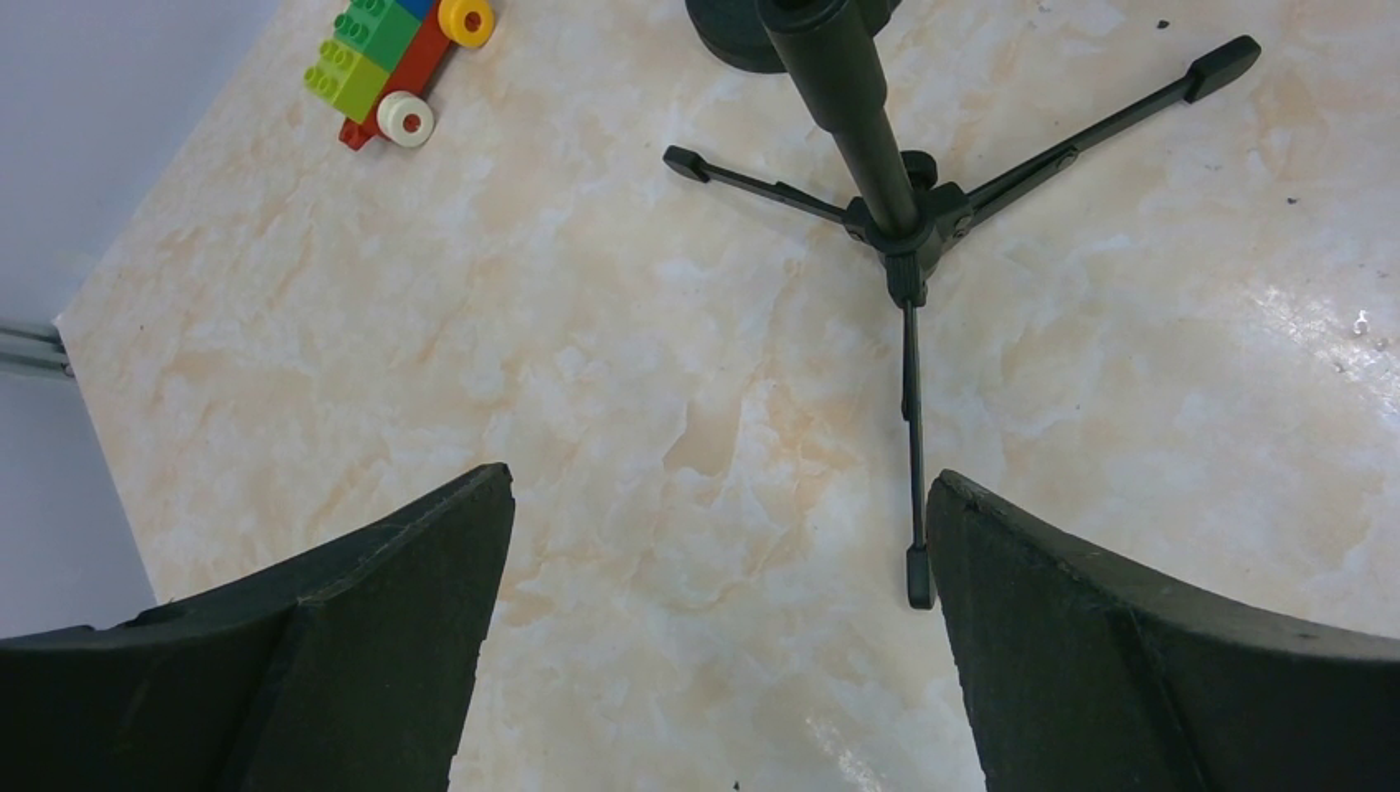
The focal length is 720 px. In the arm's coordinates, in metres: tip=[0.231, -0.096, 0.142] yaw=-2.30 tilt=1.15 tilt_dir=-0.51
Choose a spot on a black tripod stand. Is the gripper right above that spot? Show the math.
Black tripod stand: pixel (912, 215)
Where the gripper would land: (865, 522)
Gap right in the image ≈ 0.032 m
Gap up in the image ≈ 0.090 m
Image right, in the arm's axes = (cos(yaw), sin(yaw)) = (cos(-2.30), sin(-2.30)) = (-0.666, -0.746)
Image up, in the arm's axes = (-sin(yaw), cos(yaw)) = (0.746, -0.666)
Move = gap right × image right + gap up × image up = 0.032 × (-0.666, -0.746) + 0.090 × (0.746, -0.666) = (0.046, -0.084) m
Target = tip + move = (0.231, -0.096) + (0.046, -0.084) = (0.277, -0.180) m
Length of the move = √(0.046² + (-0.084)²) = 0.096 m
Lined up (within 0.02 m)? 0.096 ≥ 0.02, so no
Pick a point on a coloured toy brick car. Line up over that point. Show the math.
Coloured toy brick car: pixel (395, 33)
Where the gripper would land: (865, 522)
Gap right in the image ≈ -0.225 m
Gap up in the image ≈ 0.255 m
Image right, in the arm's axes = (cos(yaw), sin(yaw)) = (cos(-2.30), sin(-2.30)) = (-0.666, -0.746)
Image up, in the arm's axes = (-sin(yaw), cos(yaw)) = (0.746, -0.666)
Move = gap right × image right + gap up × image up = -0.225 × (-0.666, -0.746) + 0.255 × (0.746, -0.666) = (0.340, -0.002) m
Target = tip + move = (0.231, -0.096) + (0.340, -0.002) = (0.571, -0.098) m
Length of the move = √(0.340² + (-0.002)²) = 0.340 m
Lined up to begin with (within 0.02 m)? 0.340 ≥ 0.02, so no
